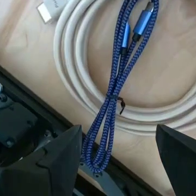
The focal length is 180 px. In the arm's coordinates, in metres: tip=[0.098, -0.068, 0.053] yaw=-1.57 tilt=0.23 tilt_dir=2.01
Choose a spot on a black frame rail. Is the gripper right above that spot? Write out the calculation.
Black frame rail: at (35, 103)
Spot straight below the gripper: (127, 89)
Offset right in the picture ≈ -0.081 m
Offset up in the picture ≈ -0.008 m
Picture right, in the arm's axes = (cos(yaw), sin(yaw)) = (cos(-1.57), sin(-1.57)) = (0.001, -1.000)
Picture up, in the arm's axes = (-sin(yaw), cos(yaw)) = (1.000, 0.001)
Move = offset right × picture right + offset up × picture up = -0.081 × (0.001, -1.000) + (-0.008) × (1.000, 0.001) = (-0.008, 0.081) m
Goal = tip + move = (0.098, -0.068) + (-0.008, 0.081) = (0.090, 0.013) m
Length of the move = √((-0.008)² + 0.081²) = 0.081 m
Lined up (within 0.02 m)? 0.081 ≥ 0.02, so no
